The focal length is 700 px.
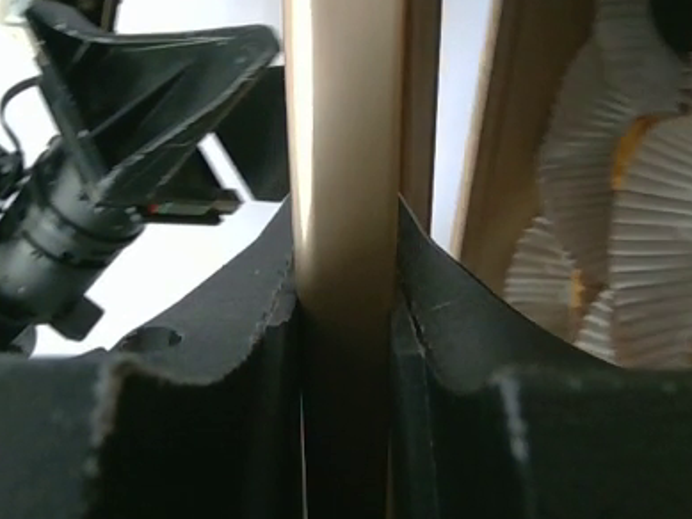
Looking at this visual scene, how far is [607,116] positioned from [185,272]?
0.430 m

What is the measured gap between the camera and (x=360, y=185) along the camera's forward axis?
8.6 cm

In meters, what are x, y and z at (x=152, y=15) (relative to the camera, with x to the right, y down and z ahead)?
(-0.138, -0.173, 0.479)

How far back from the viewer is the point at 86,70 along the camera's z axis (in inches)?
10.67

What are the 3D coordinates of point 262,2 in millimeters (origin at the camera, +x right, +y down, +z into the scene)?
(-59, -182, 479)

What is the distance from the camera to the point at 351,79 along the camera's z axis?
3.20 inches

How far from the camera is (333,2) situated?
0.256 feet

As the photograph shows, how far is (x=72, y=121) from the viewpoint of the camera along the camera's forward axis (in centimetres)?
27.8

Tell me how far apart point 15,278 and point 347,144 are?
27.7 cm

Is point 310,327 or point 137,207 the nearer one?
point 310,327

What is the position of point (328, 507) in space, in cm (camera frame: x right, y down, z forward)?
(-0.3, 3.5, 10.2)

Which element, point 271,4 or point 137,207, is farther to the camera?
point 271,4

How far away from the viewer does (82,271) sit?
30.7cm

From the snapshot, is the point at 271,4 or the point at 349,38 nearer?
the point at 349,38

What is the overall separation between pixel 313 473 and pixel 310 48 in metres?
0.059

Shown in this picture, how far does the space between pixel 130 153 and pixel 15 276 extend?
9.3 centimetres

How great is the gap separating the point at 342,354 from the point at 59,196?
0.771ft

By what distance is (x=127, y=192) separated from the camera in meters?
0.271

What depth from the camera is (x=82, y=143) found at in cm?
27.6

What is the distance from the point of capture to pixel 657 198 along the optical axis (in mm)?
152

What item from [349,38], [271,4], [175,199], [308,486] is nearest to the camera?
[349,38]

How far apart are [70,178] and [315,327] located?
22.9cm

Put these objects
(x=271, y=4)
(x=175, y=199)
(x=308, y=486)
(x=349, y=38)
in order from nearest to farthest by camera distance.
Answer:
(x=349, y=38)
(x=308, y=486)
(x=175, y=199)
(x=271, y=4)
